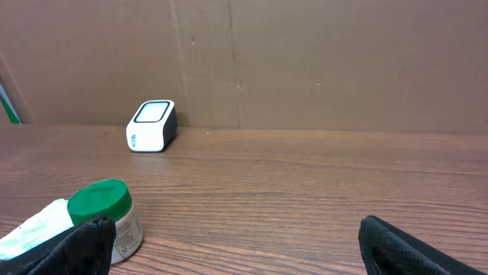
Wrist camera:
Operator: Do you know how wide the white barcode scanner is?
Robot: For the white barcode scanner, the width is 4 inches.
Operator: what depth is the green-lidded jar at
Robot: The estimated depth of the green-lidded jar from the camera is 11 inches.
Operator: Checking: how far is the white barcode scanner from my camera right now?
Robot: The white barcode scanner has a depth from the camera of 22 inches.
